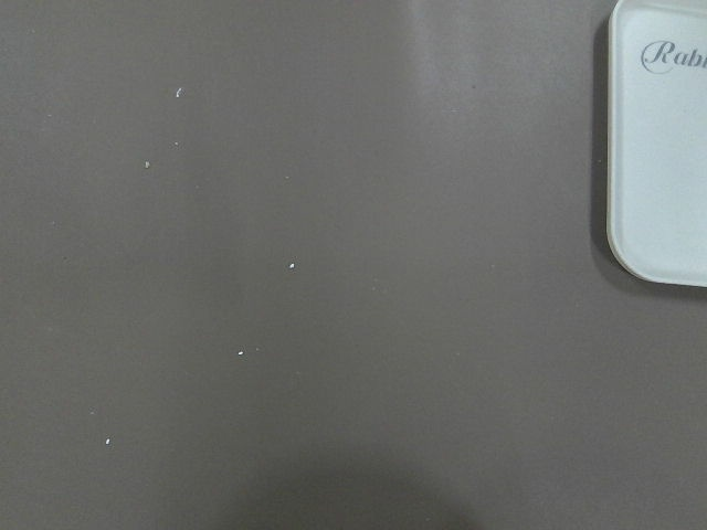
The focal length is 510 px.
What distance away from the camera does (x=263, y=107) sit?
0.35m

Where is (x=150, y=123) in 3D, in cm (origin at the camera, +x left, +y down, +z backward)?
(13.5, -9.6, -34.1)

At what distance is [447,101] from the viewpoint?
14.11 inches

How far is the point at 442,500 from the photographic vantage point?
31.7 cm

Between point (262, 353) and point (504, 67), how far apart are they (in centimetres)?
26.0

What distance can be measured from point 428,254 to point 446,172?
0.192 feet

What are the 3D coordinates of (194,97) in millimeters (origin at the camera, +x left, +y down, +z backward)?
(107, -115, -346)

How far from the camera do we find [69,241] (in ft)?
1.07

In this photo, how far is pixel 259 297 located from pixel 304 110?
0.13m

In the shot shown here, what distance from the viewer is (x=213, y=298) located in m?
0.33

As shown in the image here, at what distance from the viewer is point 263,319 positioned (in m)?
0.33

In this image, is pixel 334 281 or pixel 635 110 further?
pixel 635 110

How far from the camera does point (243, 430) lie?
316 millimetres

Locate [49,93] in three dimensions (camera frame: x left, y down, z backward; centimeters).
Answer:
(20.2, -11.6, -33.9)

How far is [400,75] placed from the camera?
35.9cm

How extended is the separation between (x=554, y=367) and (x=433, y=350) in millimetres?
80

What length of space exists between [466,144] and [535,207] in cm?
6.4

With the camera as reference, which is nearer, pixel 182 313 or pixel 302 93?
pixel 182 313

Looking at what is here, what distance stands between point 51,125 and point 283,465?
266mm

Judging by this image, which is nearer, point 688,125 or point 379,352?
point 379,352

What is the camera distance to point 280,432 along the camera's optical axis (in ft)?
1.04
